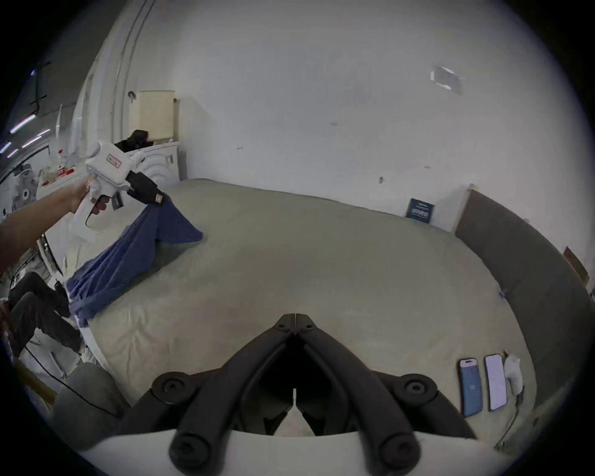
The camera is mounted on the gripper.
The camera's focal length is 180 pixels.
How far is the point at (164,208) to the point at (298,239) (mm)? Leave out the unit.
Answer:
421
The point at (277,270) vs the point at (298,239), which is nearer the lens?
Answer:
point at (277,270)
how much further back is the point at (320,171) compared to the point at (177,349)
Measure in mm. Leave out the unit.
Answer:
796
